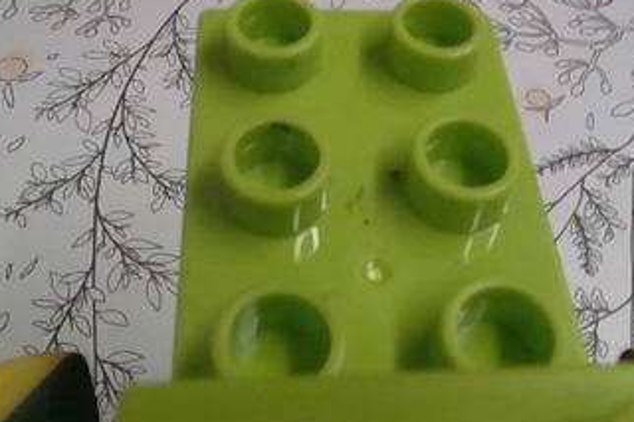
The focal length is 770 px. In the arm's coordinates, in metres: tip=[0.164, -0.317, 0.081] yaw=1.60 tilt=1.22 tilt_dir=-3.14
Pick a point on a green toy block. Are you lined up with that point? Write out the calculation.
Green toy block: at (367, 232)
Spot straight below the gripper: (352, 386)
Offset right in the picture ≈ 0.000 m
Offset up in the picture ≈ 0.006 m
Picture right, in the arm's axes = (cos(yaw), sin(yaw)) = (cos(1.60), sin(1.60)) = (-0.029, 1.000)
Picture up, in the arm's axes = (-sin(yaw), cos(yaw)) = (-1.000, -0.029)
Move = offset right × picture right + offset up × picture up = 0.000 × (-0.029, 1.000) + 0.006 × (-1.000, -0.029) = (-0.006, 0.000) m
Target = tip + move = (0.164, -0.317) + (-0.006, 0.000) = (0.158, -0.317) m
Length of the move = √((-0.006)² + 0.000²) = 0.006 m
Lined up (within 0.02 m)? 0.006 < 0.02, so yes
